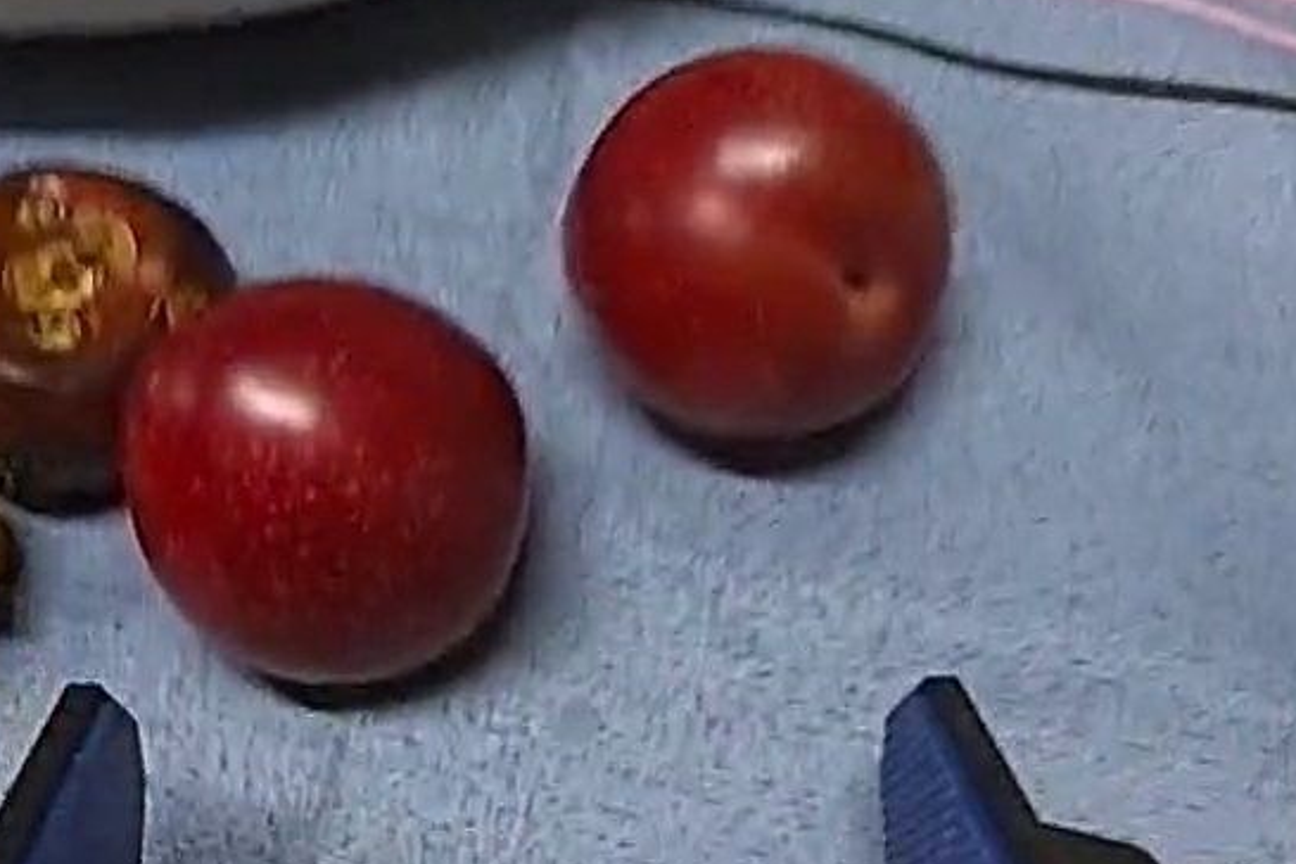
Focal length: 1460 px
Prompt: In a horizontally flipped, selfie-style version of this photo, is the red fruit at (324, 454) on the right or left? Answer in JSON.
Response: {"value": "right"}

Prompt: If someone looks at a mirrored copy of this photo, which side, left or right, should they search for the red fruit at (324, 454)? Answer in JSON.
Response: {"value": "right"}

